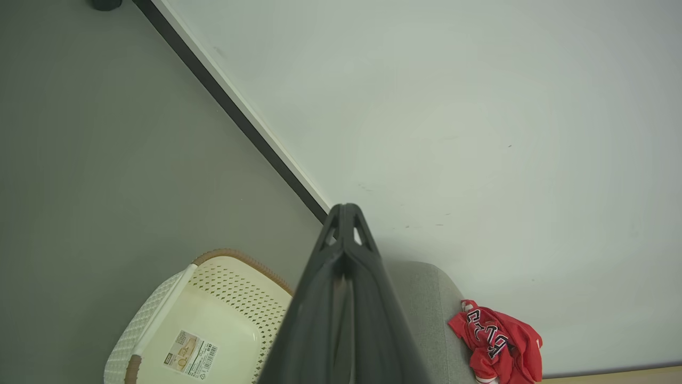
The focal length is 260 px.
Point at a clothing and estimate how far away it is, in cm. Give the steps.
Location: (498, 338)
Endpoints: (464, 341), (542, 341)
Size in the image = 542 - 464 = 78 px
Physical size ≈ 17.7 cm
Distance = focal length · physical size / size in the image = 260 · 17.7 / 78 = 59.0 cm
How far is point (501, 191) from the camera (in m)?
0.685
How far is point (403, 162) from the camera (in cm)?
67.6
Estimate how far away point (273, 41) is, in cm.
54.3
